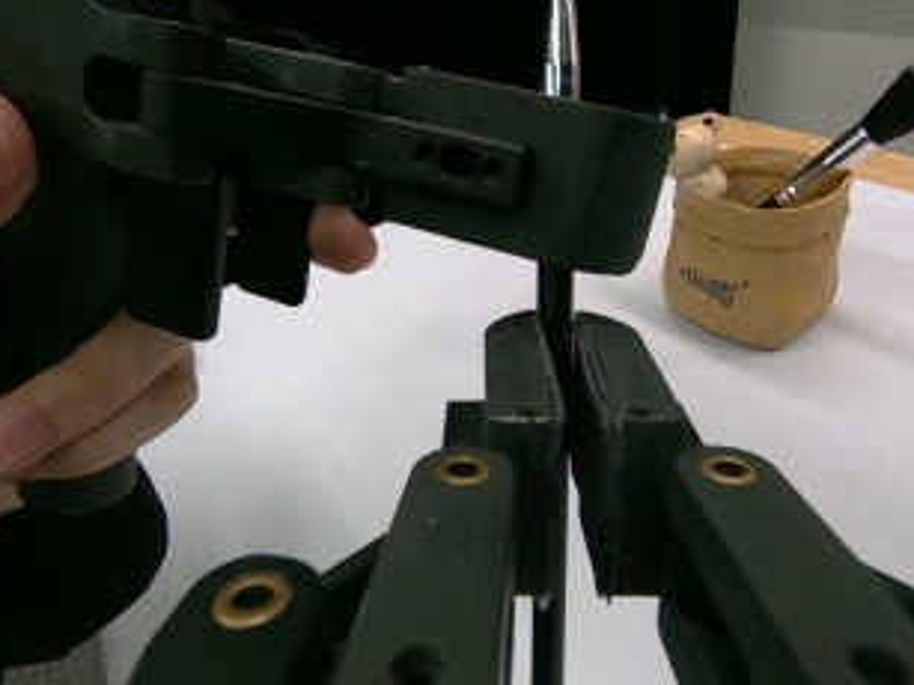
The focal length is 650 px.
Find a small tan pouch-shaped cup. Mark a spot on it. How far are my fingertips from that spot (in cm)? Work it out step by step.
Where the fingertips would meet: pixel (550, 364), depth ≈ 11.2 cm
Small tan pouch-shaped cup: pixel (751, 257), depth ≈ 29.1 cm
Ahead = object depth - fingertip depth = 29.1 - 11.2 = 17.9 cm
Right of the fingertips ≈ 10.5 cm
Down from the fingertips ≈ -3.8 cm
Total distance = √(ahead² + right² + down²) = √(17.9² + 10.5² + (-3.8)²) = 21.1 cm
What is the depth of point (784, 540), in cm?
5.8
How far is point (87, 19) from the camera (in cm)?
9.3
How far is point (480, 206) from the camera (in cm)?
9.8
